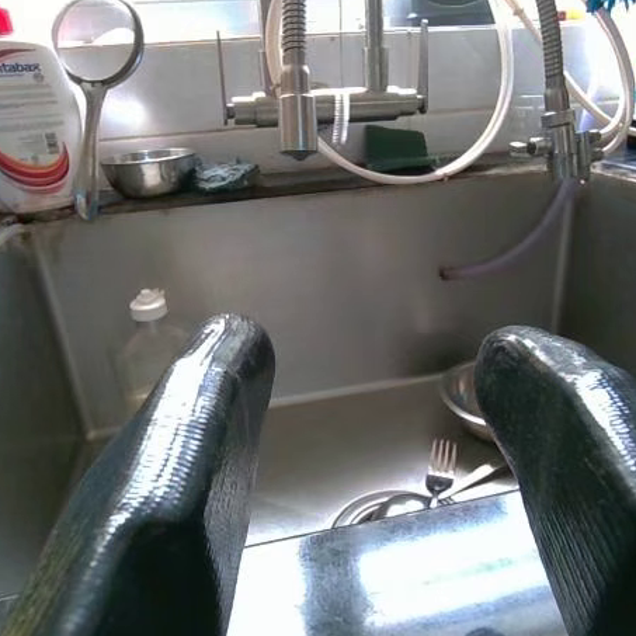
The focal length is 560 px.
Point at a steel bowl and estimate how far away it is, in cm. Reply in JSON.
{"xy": [152, 173], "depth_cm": 48.4}
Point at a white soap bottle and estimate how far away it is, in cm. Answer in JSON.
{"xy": [9, 93], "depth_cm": 43.9}
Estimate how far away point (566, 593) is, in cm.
7.2
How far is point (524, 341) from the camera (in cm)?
9.0
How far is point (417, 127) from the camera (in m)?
0.576
